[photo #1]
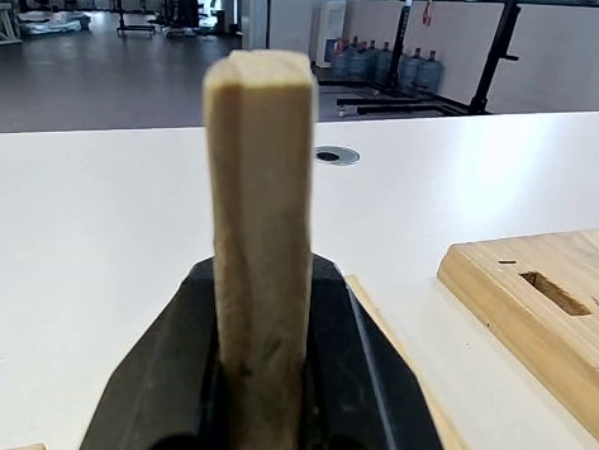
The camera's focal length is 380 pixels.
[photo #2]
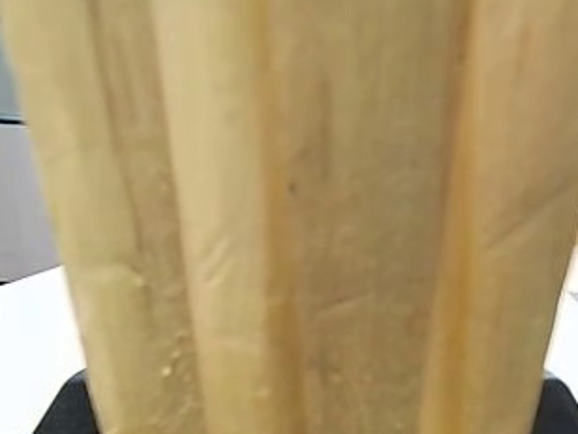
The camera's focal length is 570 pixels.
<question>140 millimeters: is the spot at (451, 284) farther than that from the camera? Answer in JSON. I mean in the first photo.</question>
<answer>{"answer": true}</answer>
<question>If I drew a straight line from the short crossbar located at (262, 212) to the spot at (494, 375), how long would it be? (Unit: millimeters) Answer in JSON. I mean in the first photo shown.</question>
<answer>{"answer_mm": 182}</answer>
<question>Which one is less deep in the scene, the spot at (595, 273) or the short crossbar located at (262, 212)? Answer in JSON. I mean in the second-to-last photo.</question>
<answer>{"answer": "short crossbar located at (262, 212)"}</answer>
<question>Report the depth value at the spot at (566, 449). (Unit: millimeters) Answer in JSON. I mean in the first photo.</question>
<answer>{"answer_mm": 163}</answer>
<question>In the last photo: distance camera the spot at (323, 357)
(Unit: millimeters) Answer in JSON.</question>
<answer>{"answer_mm": 51}</answer>
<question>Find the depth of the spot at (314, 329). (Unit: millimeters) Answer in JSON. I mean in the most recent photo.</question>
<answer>{"answer_mm": 50}</answer>
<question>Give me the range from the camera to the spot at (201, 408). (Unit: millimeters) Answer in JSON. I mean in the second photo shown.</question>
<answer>{"answer_mm": 53}</answer>
